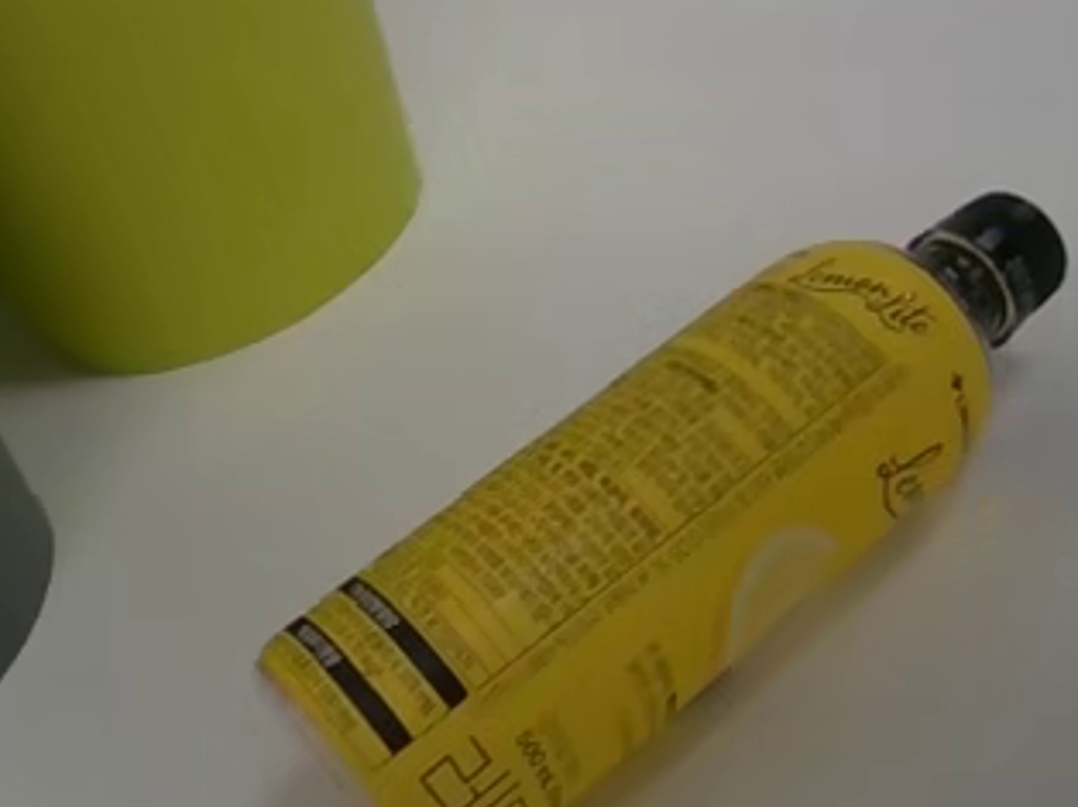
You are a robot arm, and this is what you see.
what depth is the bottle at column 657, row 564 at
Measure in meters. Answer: 0.260 meters
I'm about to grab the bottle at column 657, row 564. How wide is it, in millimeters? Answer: 61 millimeters
